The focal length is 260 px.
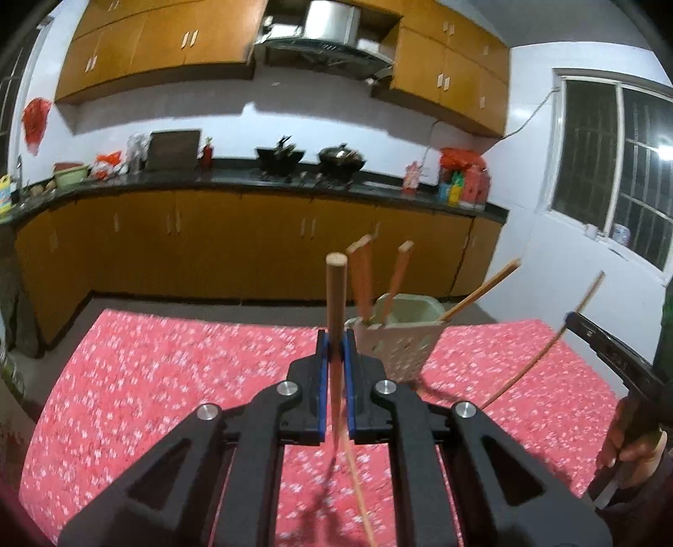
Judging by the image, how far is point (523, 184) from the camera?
5.069ft

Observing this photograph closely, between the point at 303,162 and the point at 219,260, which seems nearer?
the point at 219,260

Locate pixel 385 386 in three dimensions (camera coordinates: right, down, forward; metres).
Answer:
(0.017, 0.037, 0.080)

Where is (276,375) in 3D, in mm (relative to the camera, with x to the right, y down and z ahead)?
(-91, 156, 371)

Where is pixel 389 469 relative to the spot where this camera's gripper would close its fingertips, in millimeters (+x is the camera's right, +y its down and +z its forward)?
(67, 208, 120)

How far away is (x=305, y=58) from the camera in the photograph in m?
1.22

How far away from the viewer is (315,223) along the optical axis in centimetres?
142.6

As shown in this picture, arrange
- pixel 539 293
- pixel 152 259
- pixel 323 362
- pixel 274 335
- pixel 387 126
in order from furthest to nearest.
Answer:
pixel 387 126 > pixel 539 293 > pixel 152 259 > pixel 274 335 > pixel 323 362

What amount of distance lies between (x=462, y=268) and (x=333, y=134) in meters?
1.43

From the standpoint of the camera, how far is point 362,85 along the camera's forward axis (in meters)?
1.59

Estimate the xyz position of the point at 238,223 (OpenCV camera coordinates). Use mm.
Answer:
(-523, -278, 1311)

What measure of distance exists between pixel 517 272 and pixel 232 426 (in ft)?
7.08

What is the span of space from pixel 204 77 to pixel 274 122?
65.7cm

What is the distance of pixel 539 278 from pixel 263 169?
6.768 feet

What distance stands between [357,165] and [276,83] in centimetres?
88.3

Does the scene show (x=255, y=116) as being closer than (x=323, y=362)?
No

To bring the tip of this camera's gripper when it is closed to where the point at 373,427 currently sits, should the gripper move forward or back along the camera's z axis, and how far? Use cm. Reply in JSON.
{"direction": "back", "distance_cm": 6.4}

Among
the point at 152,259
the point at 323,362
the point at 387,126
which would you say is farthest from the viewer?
the point at 387,126

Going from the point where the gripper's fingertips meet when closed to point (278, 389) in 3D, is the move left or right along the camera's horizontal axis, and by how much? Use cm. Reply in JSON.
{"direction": "left", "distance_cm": 1.8}

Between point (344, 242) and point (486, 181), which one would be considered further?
point (486, 181)

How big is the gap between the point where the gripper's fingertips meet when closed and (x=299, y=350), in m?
0.32

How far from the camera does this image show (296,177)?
1.47m

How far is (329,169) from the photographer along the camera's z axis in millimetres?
1557

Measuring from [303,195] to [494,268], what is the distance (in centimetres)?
165.7

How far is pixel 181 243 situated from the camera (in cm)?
126.4

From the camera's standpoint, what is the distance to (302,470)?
23.9cm

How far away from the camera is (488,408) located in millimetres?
348
